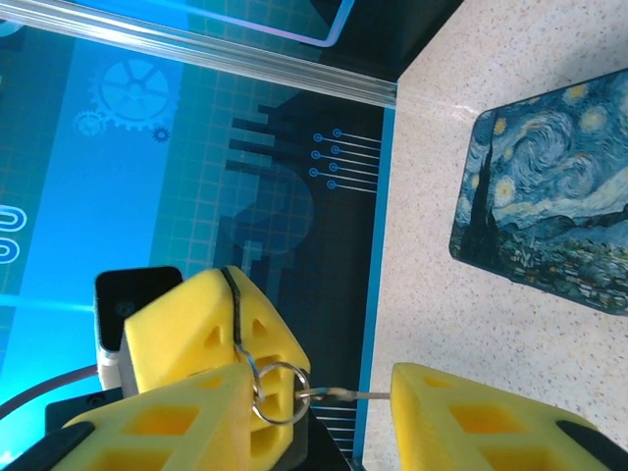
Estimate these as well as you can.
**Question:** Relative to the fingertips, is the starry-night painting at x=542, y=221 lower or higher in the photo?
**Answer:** In the photo, the starry-night painting at x=542, y=221 appears higher than the fingertips.

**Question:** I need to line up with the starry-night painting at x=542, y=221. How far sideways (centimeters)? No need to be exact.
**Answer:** About 14 cm to the right.

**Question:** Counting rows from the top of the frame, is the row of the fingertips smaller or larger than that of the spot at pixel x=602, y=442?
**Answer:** The row number is smaller for the fingertips.

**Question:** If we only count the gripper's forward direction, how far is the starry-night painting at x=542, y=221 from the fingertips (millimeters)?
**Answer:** Approximately 157 mm.

